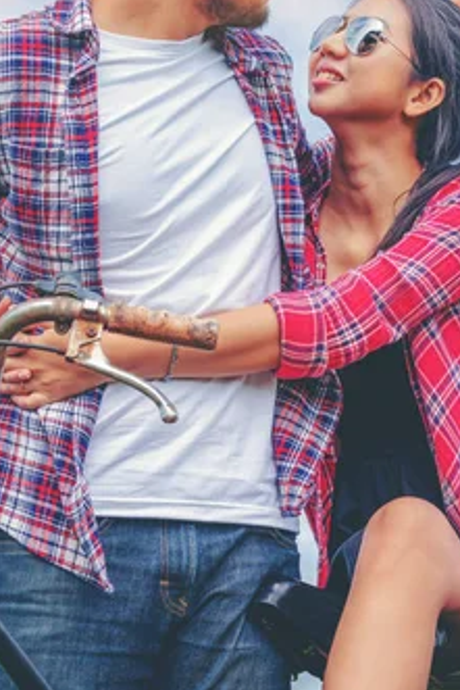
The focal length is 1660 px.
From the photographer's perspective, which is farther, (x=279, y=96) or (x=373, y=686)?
(x=279, y=96)

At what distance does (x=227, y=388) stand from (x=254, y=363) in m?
0.11

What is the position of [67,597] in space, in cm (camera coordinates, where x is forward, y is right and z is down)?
(301, -30, 46)

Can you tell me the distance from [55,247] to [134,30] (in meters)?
0.49

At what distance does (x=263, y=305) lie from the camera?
307 cm

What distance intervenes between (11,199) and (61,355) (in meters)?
0.48

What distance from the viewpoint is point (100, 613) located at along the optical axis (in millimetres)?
3024

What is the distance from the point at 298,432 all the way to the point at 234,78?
2.43 ft

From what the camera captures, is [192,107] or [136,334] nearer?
[136,334]

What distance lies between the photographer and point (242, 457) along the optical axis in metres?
3.13

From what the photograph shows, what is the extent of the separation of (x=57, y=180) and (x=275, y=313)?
49cm

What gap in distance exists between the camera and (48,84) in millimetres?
3174

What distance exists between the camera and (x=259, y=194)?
3.27 m

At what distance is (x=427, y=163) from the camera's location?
3561mm

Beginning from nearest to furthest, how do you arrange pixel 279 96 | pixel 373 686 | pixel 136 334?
pixel 136 334
pixel 373 686
pixel 279 96

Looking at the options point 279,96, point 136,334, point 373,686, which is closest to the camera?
point 136,334

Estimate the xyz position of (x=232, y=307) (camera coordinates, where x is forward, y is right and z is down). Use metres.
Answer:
(3.18, 0.00, -0.07)

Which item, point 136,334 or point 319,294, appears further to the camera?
point 319,294

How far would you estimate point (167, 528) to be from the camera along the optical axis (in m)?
3.06

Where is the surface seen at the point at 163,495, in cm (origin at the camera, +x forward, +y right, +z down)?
(305, -12, 28)

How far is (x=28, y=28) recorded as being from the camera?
3.22 m

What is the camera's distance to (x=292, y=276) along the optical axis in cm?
331

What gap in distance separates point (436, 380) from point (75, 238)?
29.1 inches
